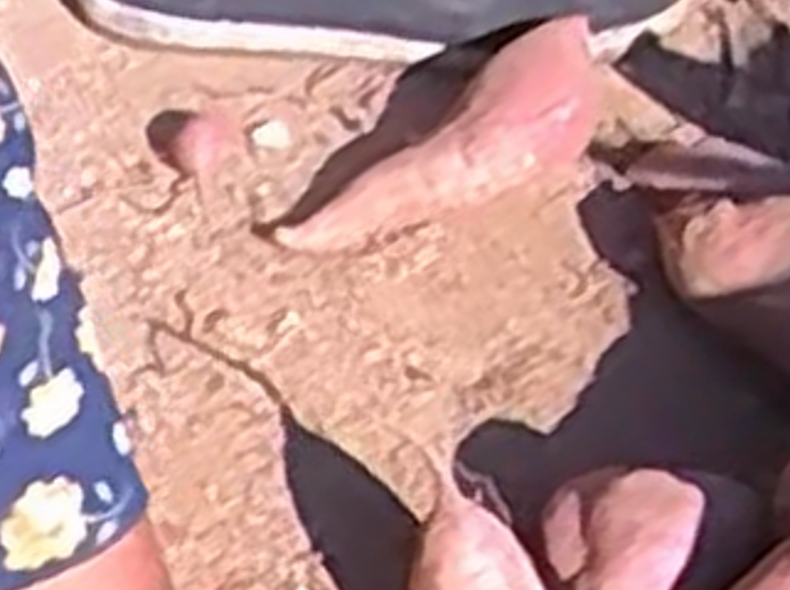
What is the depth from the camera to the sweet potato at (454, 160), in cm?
62.3
